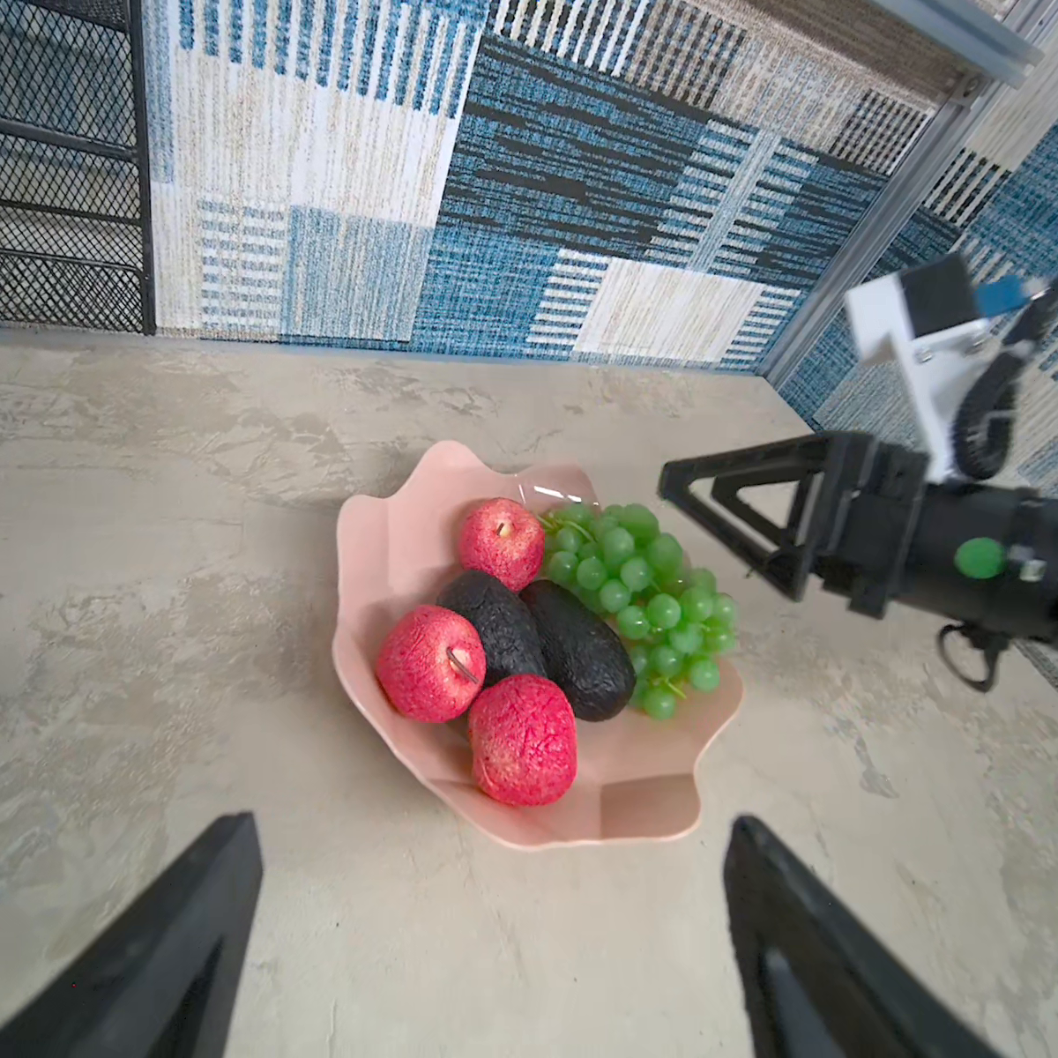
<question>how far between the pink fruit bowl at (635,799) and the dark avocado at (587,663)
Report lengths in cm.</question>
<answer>Roughly 7.0 centimeters in a straight line.</answer>
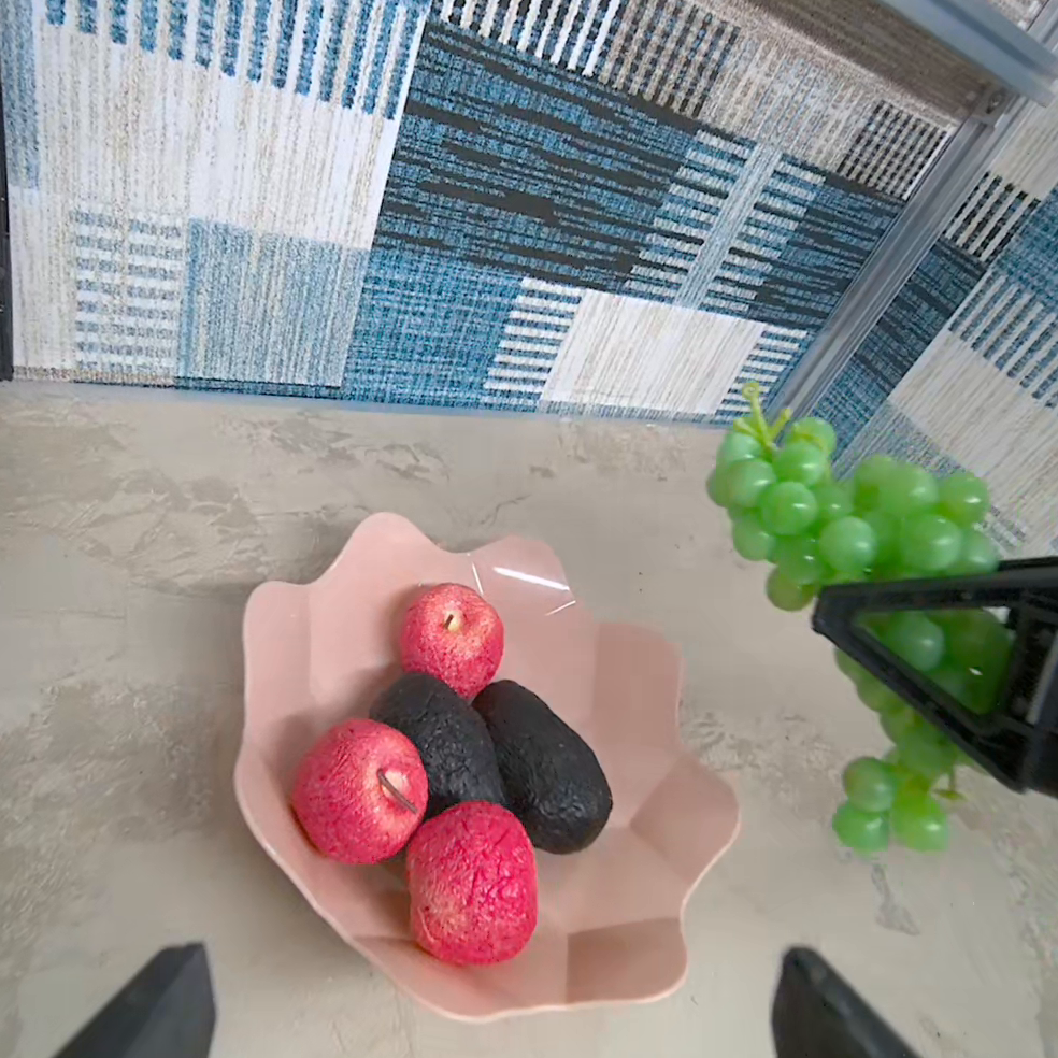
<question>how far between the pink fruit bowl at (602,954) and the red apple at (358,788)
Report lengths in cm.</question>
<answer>Roughly 12.7 centimeters in a straight line.</answer>
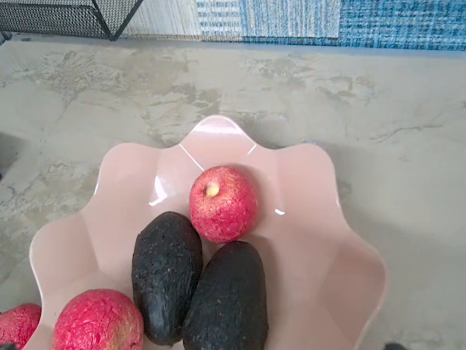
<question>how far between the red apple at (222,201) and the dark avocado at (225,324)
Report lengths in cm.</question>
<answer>Roughly 8.2 centimeters in a straight line.</answer>
